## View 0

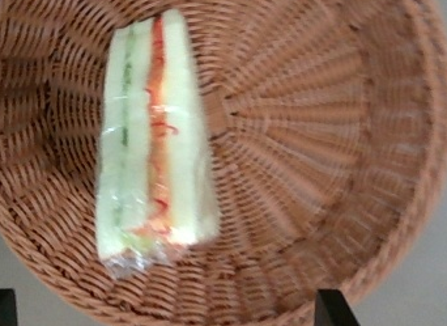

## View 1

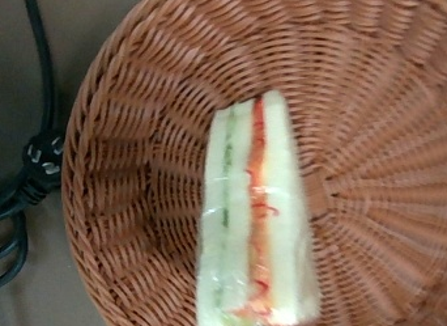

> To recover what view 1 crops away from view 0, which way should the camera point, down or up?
down
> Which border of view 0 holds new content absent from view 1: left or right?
right
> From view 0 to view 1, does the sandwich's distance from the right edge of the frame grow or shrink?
shrink
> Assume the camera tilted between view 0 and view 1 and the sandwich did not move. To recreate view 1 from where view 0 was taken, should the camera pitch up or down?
up
